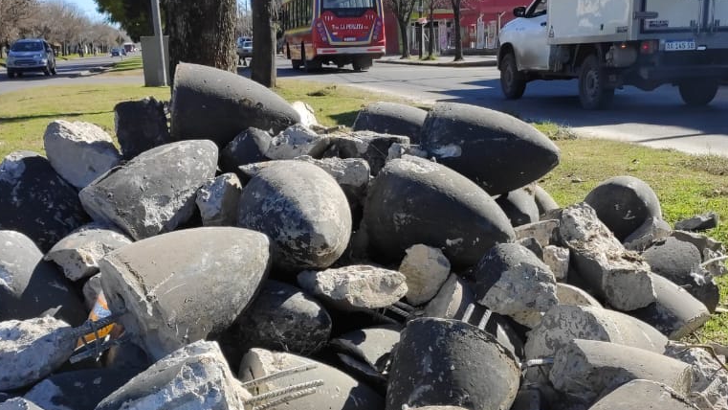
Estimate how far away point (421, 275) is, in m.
3.75
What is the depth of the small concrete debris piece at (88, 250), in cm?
372.5
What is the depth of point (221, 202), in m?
3.93
